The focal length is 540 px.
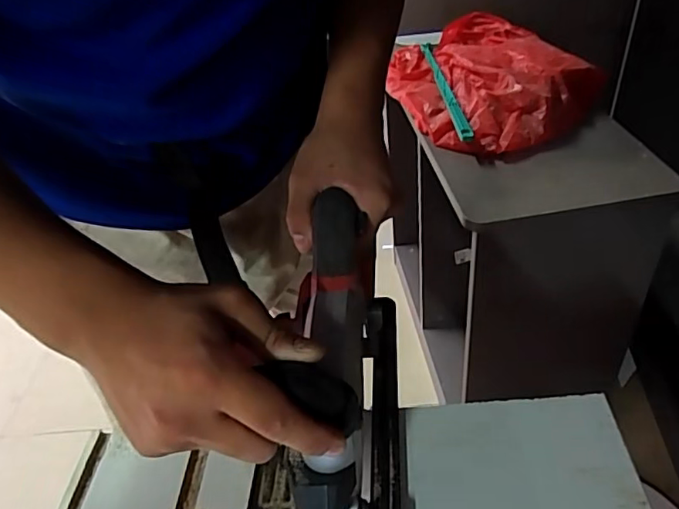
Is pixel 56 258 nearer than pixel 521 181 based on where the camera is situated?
Yes

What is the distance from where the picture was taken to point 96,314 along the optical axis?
1.001ft

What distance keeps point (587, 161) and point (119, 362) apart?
73.3 cm

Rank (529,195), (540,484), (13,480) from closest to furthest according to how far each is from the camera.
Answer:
(540,484)
(529,195)
(13,480)

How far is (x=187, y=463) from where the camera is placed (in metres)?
0.404

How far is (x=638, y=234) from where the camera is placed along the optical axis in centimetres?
78.6

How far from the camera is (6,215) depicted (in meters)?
0.318

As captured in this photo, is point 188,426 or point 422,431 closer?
point 188,426

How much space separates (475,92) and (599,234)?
0.312 metres

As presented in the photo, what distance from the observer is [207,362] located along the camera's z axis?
0.901 feet

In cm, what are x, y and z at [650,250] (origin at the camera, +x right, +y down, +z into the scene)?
(50.2, -0.7, 80.7)

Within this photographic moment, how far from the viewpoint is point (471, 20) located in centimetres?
116.6

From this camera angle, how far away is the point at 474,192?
0.764 metres

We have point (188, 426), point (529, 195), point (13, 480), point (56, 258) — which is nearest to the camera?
point (188, 426)

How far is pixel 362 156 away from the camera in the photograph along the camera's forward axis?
40.8 cm

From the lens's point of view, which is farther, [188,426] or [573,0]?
[573,0]

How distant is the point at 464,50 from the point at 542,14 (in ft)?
1.760

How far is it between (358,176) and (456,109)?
1.767 ft

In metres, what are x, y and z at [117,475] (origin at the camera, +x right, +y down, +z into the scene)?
(-0.153, 0.156, 0.405)

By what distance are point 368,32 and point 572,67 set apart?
0.641 metres

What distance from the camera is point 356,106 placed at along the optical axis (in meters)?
0.415

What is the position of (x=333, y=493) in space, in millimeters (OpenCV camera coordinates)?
(-2, 140, 319)

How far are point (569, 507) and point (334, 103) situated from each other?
0.333 meters
